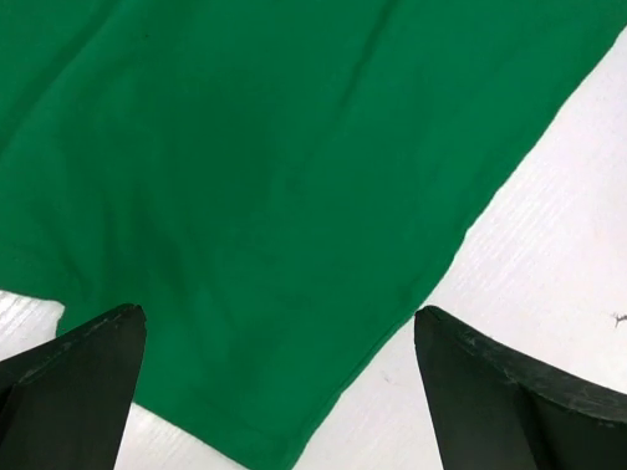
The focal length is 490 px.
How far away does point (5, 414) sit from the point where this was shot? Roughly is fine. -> 8 cm
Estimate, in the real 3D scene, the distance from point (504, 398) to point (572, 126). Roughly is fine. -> 27 cm
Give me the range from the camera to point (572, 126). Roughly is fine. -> 31 cm
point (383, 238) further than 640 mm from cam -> nope
